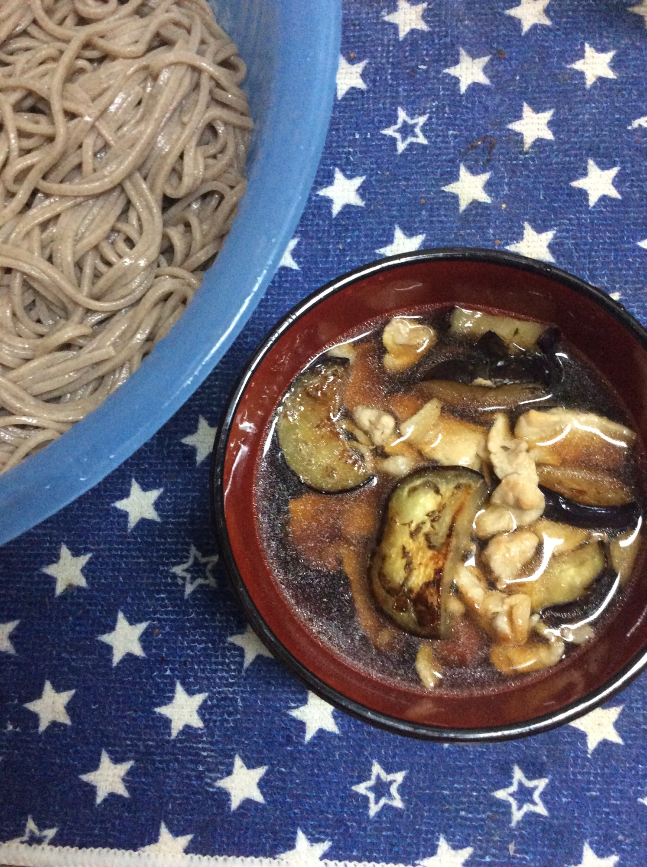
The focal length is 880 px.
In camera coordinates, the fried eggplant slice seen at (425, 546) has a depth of 24 centimeters.
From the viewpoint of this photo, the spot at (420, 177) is 29 centimeters away.
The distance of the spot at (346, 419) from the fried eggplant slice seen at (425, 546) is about 5 centimeters.
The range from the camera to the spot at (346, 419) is 26 centimeters.
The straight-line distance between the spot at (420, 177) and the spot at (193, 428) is 11 centimeters.
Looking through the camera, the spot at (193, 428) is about 28 centimeters away.
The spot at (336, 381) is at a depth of 26 centimeters.
